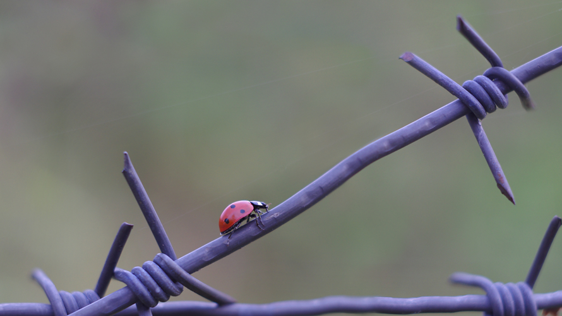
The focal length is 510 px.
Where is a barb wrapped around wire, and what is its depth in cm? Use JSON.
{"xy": [480, 95], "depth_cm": 6.5}
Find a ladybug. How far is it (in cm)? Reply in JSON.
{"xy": [240, 215], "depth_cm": 7.6}
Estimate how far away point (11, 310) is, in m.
0.066
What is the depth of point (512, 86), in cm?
6.5
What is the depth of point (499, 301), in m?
0.076
